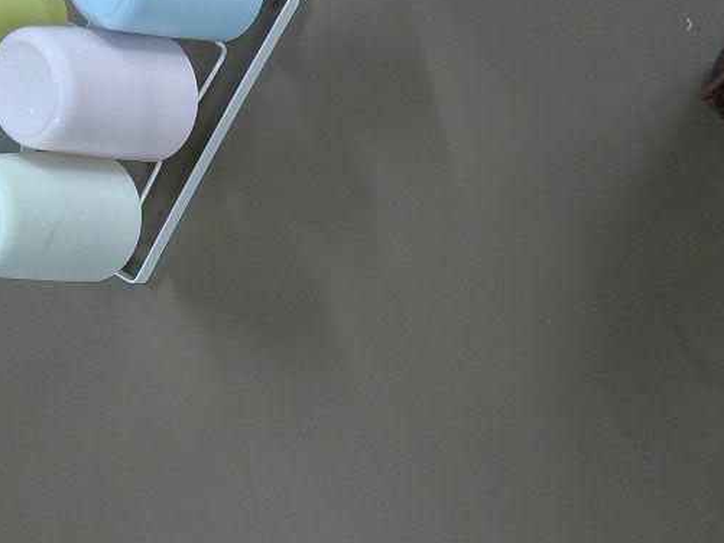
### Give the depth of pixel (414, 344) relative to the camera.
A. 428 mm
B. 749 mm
A.

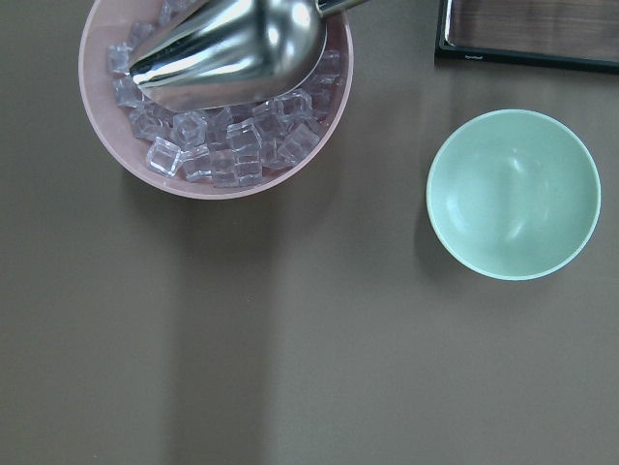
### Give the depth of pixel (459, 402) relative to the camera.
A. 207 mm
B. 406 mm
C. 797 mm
B.

